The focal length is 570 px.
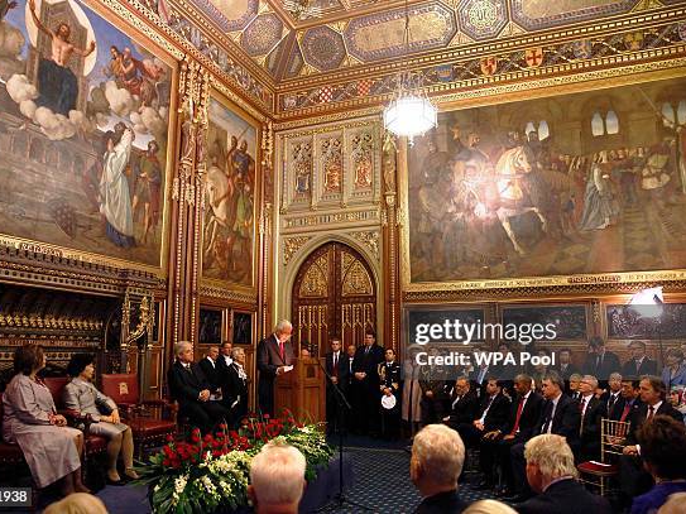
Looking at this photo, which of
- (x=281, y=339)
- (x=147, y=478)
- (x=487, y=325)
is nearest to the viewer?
(x=147, y=478)

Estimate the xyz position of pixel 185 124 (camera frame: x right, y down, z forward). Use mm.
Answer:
(-2908, -2443, 10496)

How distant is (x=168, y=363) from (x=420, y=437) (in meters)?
7.73

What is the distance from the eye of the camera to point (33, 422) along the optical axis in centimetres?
562

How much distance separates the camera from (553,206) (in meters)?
11.4

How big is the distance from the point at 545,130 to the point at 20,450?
1048cm

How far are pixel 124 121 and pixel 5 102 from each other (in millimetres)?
2192

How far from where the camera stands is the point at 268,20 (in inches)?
485

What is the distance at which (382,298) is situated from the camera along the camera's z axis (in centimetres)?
1246

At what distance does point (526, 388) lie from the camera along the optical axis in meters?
7.30

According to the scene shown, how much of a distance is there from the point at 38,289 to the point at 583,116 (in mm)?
10141

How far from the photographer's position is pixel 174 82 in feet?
34.4

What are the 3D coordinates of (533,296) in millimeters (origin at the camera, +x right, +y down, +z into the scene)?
(3734, 766, 11308)

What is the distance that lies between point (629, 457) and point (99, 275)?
6.75m

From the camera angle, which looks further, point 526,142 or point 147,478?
point 526,142

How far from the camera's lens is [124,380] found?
778cm

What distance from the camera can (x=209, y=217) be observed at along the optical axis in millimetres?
11298

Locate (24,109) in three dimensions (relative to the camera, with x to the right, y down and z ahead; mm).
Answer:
(-4172, -1937, 7425)

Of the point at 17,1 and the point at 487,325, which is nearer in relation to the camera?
the point at 17,1

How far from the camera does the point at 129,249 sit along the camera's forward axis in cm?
917

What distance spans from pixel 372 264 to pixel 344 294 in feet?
3.14

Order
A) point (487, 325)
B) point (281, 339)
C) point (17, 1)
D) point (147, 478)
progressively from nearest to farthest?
point (147, 478) → point (17, 1) → point (281, 339) → point (487, 325)

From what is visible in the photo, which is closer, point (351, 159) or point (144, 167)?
point (144, 167)
